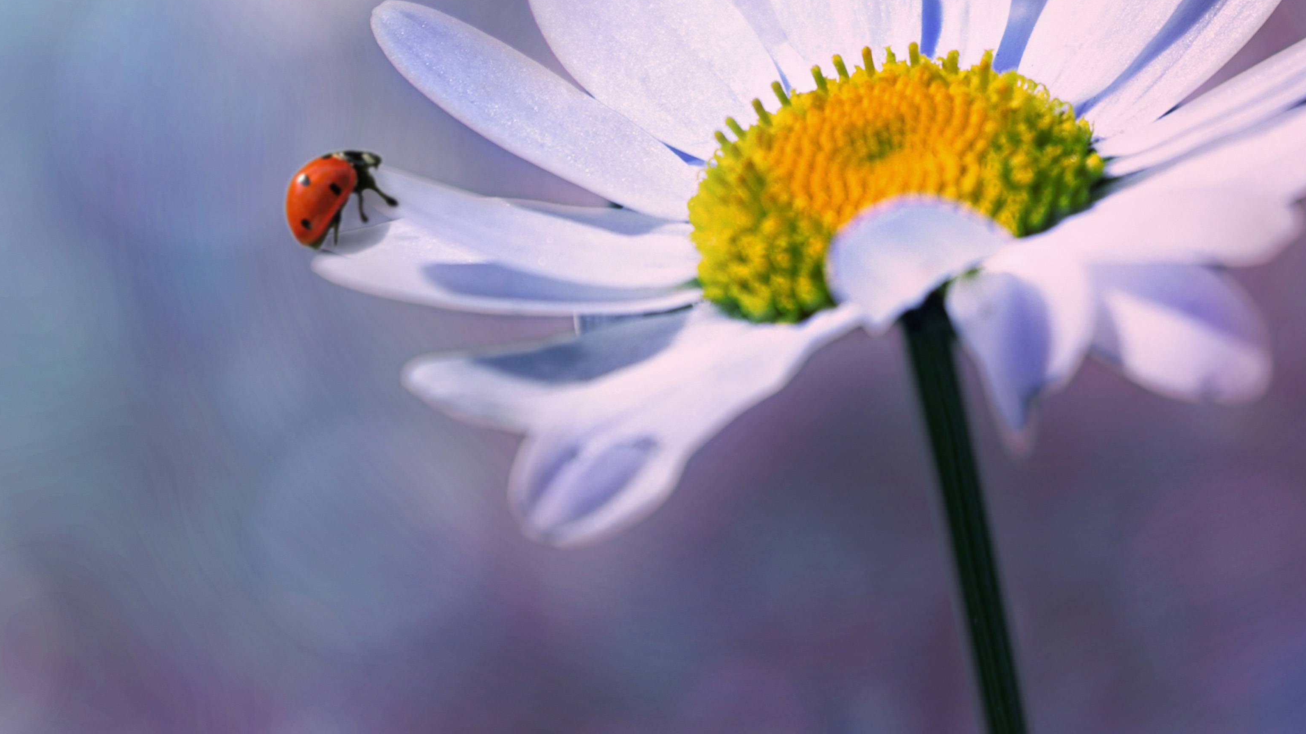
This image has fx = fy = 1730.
Q: Where along the depth axis is the white daisy flower, counting from the camera (millimetres)? Answer in JSON.
A: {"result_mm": 69}
Q: How much distance separates the camera from the yellow pollen disc (millimetres)? Answer in JSON.
A: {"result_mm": 68}
Q: real length of the yellow pollen disc (millimetres)? Answer in JSON.
A: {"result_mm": 16}
